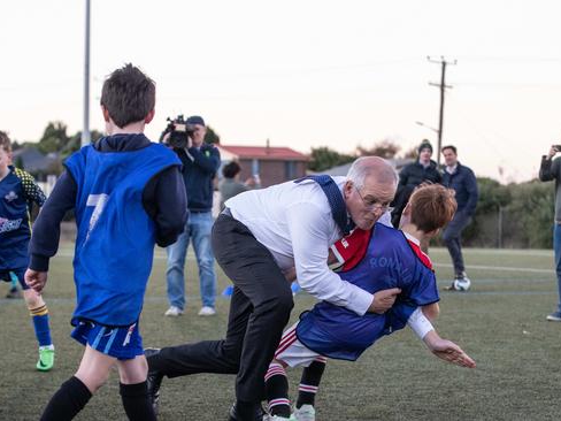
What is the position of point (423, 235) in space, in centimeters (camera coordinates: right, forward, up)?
(78, 495, -13)

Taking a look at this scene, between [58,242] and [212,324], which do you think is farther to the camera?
[212,324]

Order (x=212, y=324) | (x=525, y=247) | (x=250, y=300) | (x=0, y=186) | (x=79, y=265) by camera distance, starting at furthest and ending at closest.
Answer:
(x=525, y=247)
(x=212, y=324)
(x=0, y=186)
(x=250, y=300)
(x=79, y=265)

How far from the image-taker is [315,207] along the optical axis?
4.34 m

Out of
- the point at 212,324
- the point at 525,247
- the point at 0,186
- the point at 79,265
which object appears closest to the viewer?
the point at 79,265

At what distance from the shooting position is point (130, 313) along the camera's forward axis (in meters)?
3.90

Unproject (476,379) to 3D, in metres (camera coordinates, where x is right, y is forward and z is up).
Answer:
(1.37, 6.36, -1.18)

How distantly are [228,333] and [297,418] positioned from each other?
0.60 meters

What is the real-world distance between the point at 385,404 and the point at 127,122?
2.55m

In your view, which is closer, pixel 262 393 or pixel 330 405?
pixel 262 393

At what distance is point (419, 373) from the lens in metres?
6.58

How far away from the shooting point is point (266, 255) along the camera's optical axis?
464cm

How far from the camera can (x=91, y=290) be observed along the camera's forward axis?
3.88 meters

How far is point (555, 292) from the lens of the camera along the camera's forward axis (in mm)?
12841

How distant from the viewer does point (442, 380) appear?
20.7 ft

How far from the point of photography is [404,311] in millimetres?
4708

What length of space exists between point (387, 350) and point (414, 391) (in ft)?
5.59

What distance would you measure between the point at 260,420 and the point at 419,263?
1.14 metres

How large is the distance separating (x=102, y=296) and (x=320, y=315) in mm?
1277

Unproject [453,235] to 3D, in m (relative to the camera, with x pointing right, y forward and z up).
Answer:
(2.56, 13.50, -0.37)

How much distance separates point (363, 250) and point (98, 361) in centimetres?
148

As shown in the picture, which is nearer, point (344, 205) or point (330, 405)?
point (344, 205)

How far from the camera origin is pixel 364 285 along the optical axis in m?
4.63
